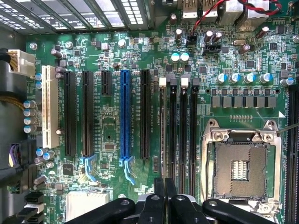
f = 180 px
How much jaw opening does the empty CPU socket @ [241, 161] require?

That'd be about 48mm.

